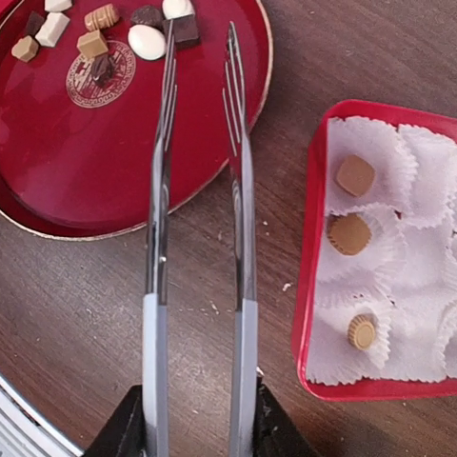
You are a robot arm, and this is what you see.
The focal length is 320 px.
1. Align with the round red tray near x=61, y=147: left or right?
left
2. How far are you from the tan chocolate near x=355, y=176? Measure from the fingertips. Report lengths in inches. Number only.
7.4
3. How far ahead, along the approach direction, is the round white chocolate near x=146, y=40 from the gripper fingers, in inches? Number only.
8.3
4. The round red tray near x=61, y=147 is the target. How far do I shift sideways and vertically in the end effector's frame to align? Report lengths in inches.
4.7 to the left and 1.8 up
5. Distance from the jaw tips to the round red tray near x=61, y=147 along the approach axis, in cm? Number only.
20.7
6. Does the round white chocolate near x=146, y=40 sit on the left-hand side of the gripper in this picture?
yes
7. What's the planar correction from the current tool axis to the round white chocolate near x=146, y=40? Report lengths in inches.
1.6 to the left and 5.2 up
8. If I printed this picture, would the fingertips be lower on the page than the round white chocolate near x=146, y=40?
yes
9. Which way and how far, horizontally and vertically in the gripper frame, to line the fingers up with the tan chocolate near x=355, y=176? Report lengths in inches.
4.5 to the right and 1.4 up
